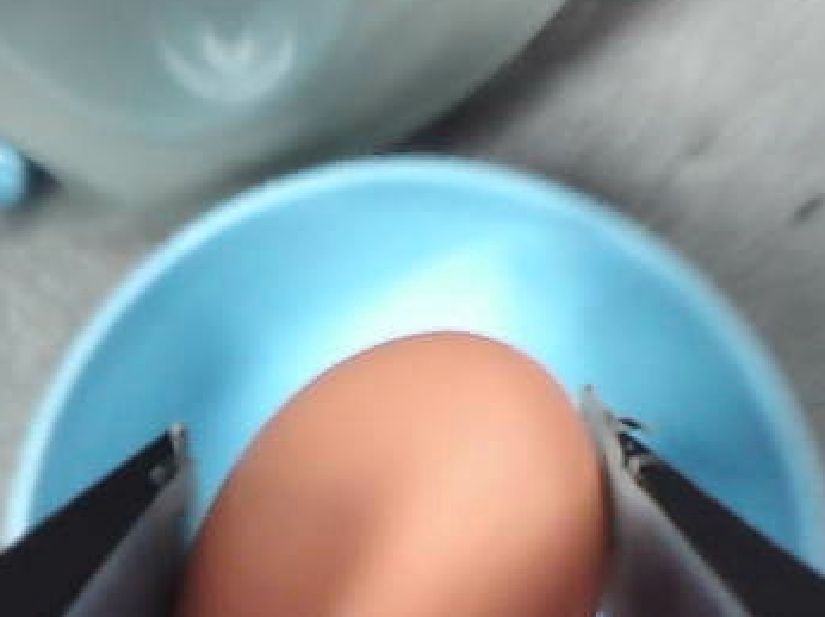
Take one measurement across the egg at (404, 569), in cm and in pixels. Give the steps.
Actual size ≈ 4.5 cm
Edges: (177, 607), (607, 536)
Size in pixels = √((607 - 177)² + (607 - 536)²) = 436 px
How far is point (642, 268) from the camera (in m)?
0.16
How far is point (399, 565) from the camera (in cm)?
9.8
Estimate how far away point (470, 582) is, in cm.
9.8
